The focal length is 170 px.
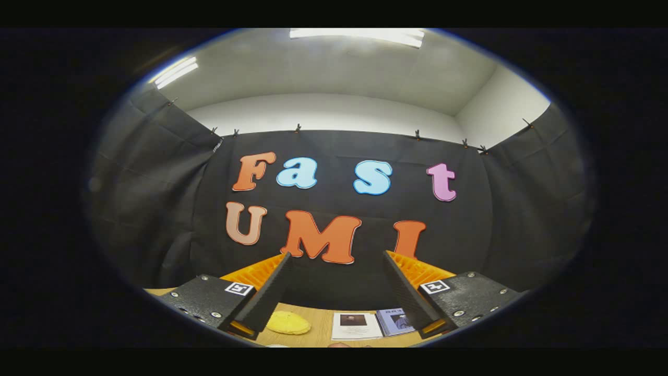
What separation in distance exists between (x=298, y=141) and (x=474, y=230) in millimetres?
1063

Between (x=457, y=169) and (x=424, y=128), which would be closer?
(x=457, y=169)

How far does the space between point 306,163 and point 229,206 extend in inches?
18.61

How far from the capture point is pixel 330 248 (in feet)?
2.236

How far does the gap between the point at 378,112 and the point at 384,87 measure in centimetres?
46.1

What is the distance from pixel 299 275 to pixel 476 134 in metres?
2.757

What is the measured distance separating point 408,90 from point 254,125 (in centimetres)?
212.1

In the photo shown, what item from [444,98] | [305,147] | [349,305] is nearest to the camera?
[349,305]

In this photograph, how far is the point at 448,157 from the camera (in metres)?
0.778

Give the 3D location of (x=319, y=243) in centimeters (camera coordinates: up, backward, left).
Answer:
(-23.5, -69.0, 7.9)

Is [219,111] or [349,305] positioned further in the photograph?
[219,111]

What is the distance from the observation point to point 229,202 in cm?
75.6

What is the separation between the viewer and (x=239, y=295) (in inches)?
2.49

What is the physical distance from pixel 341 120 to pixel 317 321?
7.004 ft

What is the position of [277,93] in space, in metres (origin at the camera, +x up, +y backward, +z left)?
(1.694, -1.967, 0.890)

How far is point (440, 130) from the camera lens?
1.947 metres

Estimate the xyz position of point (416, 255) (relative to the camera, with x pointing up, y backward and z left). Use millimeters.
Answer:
(-303, -645, -341)

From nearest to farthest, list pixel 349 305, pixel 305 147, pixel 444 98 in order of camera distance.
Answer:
pixel 349 305
pixel 305 147
pixel 444 98

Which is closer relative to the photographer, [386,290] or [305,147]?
[386,290]

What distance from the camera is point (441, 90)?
1.606 metres

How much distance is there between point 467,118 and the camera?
178.7cm

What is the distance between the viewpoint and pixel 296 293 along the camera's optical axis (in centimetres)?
64.4

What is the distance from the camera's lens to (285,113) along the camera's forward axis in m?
1.875
